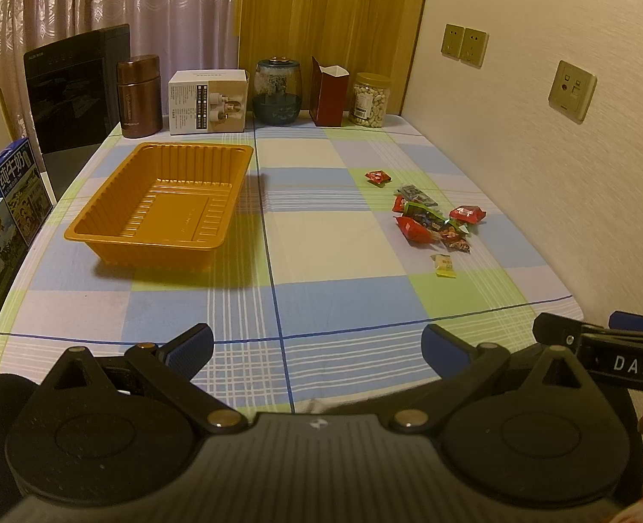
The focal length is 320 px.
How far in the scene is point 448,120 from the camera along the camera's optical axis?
712 millimetres

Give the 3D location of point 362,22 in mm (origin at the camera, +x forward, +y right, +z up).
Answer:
(694, 116, 655)

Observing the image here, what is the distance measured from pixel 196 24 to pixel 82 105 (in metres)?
0.835

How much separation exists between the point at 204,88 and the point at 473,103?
61.4cm

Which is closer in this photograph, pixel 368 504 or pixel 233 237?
pixel 368 504

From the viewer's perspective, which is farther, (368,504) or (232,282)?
(232,282)

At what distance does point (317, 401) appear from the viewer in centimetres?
28.0

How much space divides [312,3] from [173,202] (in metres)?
0.638

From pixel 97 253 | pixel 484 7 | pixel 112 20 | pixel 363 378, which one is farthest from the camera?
pixel 112 20

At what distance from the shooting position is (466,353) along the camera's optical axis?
98 mm

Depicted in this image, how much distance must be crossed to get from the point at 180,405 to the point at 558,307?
1.706 feet

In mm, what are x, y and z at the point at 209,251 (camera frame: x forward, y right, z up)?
(334, -122, 11)

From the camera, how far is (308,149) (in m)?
0.664

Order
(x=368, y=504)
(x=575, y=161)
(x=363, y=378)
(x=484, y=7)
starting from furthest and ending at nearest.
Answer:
(x=484, y=7) > (x=575, y=161) > (x=363, y=378) > (x=368, y=504)

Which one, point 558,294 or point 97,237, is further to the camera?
point 558,294

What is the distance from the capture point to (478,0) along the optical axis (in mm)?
481

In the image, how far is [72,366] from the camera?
0.071m

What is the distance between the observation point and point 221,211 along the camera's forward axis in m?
0.472

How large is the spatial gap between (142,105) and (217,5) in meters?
1.037

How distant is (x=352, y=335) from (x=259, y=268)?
0.144 metres

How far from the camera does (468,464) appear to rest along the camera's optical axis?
4.5 centimetres

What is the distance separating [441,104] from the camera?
0.727 m

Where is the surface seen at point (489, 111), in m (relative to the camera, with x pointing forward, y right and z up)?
(0.567, 0.365, 0.321)
